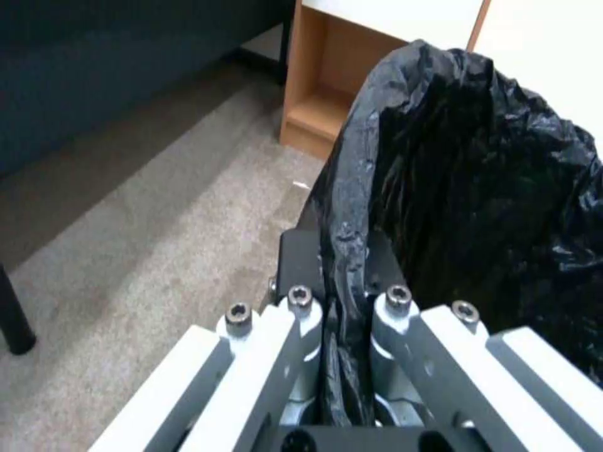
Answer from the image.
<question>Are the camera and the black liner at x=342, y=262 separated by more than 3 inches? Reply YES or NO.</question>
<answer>YES</answer>
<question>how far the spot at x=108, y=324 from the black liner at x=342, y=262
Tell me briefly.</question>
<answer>I get 18 inches.</answer>
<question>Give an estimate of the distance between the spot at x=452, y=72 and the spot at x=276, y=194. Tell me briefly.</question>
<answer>It's about 22 inches.</answer>
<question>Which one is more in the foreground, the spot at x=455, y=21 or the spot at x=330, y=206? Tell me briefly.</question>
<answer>Pretty sure it's the spot at x=330, y=206.</answer>
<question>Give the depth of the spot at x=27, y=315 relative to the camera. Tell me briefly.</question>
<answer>Estimated at 17 inches.</answer>
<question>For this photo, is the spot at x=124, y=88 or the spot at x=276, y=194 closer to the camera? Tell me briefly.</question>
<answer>I'd say the spot at x=124, y=88.</answer>
